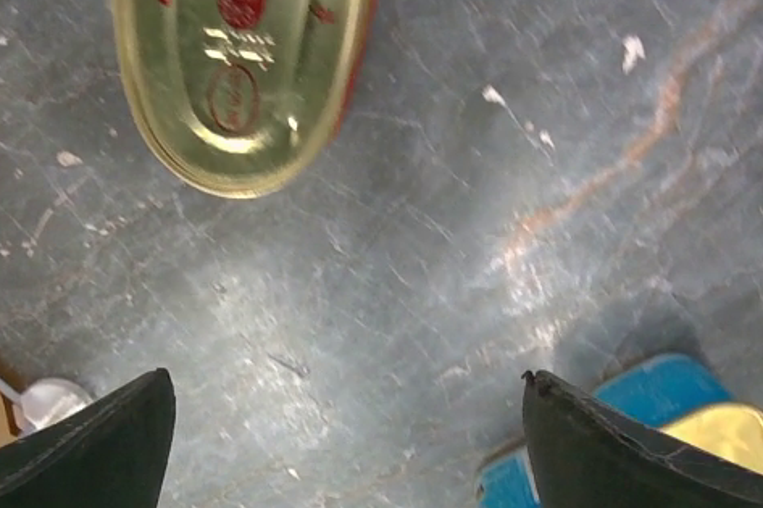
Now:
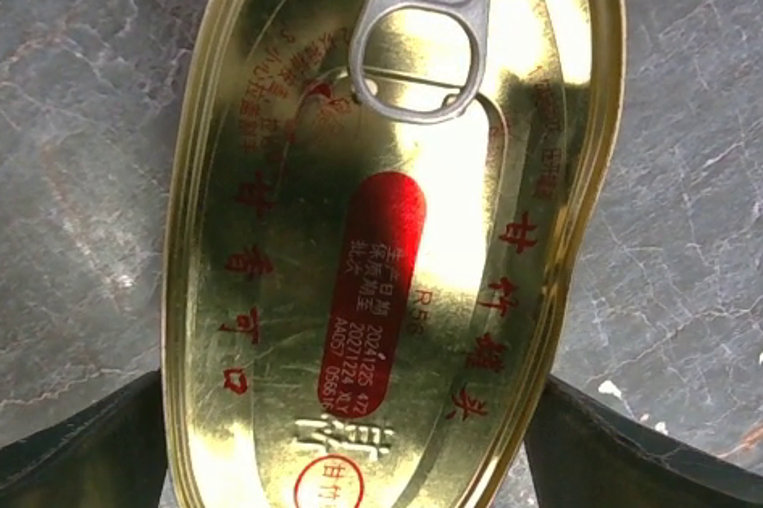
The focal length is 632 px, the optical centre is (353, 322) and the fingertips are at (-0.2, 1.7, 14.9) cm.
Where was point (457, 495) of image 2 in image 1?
[324, 99]
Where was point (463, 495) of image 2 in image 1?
[328, 99]
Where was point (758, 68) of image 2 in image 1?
out of view
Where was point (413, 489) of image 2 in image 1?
[293, 95]
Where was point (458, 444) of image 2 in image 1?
[320, 52]
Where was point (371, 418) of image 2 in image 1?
[256, 29]
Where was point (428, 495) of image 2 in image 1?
[303, 101]
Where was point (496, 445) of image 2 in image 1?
[346, 51]
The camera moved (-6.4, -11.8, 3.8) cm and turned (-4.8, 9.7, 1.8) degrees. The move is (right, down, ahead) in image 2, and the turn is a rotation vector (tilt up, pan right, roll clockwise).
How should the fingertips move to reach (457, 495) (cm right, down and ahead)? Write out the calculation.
In image 1: (324, 99)
Lens distortion: small
With the camera's turn undone = (324, 99) rotated by (4.8, -9.7, -1.8) degrees = (204, 34)
Disparity in y = 34 - 495 = -461 px
Pixels from centre = 34 - 322 = -288 px
Depth = (focal length · move down - pixels from centre · move ahead) / disparity = (632 · (-11.8) - (-288) · 3.8) / (-461) = (-7457.6 - (-1094.4)) / (-461) = -6363.2 / (-461) = 13.8 cm
Right of the camera = (x - centre x) · depth / focal length = (457 - 353) · 13.8 / 632 = 2.3 cm
Down from the camera = (y - centre y) · depth / focal length = (495 - 322) · 13.8 / 632 = 3.8 cm
Offset = (right, down, depth) - fingertips = (2.3, 3.8, 13.8) - (-0.2, 1.7, 14.9) = (2.5, 2.1, -1.1) cm
Between the fingers? maybe
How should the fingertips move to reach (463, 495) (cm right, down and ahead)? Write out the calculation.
In image 1: (328, 99)
Lens distortion: small
With the camera's turn undone = (328, 99) rotated by (4.8, -9.7, -1.8) degrees = (208, 34)
Disparity in y = 34 - 495 = -461 px
Pixels from centre = 34 - 322 = -288 px
Depth = (focal length · move down - pixels from centre · move ahead) / disparity = (632 · (-11.8) - (-288) · 3.8) / (-461) = (-7457.6 - (-1094.4)) / (-461) = -6363.2 / (-461) = 13.8 cm
Right of the camera = (x - centre x) · depth / focal length = (463 - 353) · 13.8 / 632 = 2.4 cm
Down from the camera = (y - centre y) · depth / focal length = (495 - 322) · 13.8 / 632 = 3.8 cm
Offset = (right, down, depth) - fingertips = (2.4, 3.8, 13.8) - (-0.2, 1.7, 14.9) = (2.6, 2.1, -1.1) cm
Between the fingers? maybe
